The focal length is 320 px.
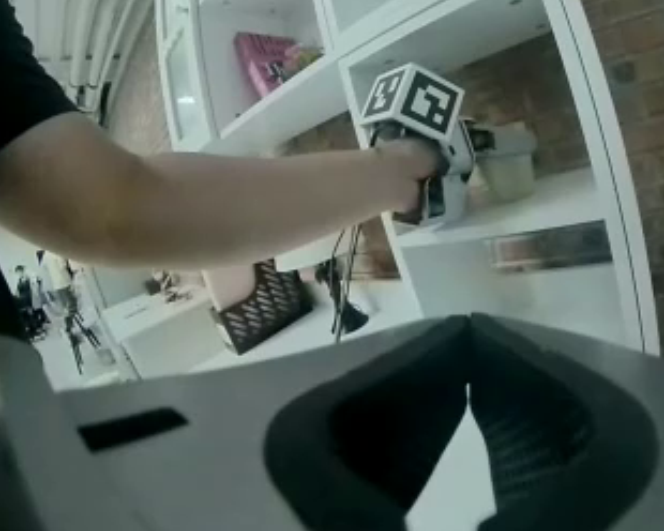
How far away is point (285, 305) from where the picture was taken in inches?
40.11

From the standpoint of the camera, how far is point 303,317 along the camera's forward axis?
1.028 meters

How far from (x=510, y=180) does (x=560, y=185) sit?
0.257 feet

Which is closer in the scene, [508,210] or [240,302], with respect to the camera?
[508,210]

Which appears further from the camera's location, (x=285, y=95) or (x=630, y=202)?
(x=285, y=95)

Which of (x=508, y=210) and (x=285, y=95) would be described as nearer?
(x=508, y=210)

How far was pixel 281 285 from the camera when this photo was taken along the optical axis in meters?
1.015

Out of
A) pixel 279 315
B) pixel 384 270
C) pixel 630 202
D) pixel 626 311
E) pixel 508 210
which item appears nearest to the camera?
pixel 630 202

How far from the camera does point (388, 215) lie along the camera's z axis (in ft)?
1.343

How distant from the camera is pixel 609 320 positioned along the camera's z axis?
39.5 centimetres

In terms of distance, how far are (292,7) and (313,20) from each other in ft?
0.317

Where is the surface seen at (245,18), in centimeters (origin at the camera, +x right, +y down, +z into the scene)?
(-26.3, -56.6, 68.6)

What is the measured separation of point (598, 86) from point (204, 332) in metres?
1.905

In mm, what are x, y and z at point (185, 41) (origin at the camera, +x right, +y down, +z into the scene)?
(-386, -474, 675)

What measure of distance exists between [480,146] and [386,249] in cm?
57.2

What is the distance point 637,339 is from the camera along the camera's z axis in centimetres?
24.1

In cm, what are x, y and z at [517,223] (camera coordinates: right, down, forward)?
(18.3, -3.5, 29.2)

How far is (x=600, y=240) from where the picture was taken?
1.506ft

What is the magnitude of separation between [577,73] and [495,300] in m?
0.462

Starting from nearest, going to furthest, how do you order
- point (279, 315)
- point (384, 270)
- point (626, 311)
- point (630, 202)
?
point (630, 202)
point (626, 311)
point (384, 270)
point (279, 315)

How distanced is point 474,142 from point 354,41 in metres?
0.198

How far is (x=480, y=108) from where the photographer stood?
529 millimetres

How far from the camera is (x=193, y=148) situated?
771 millimetres
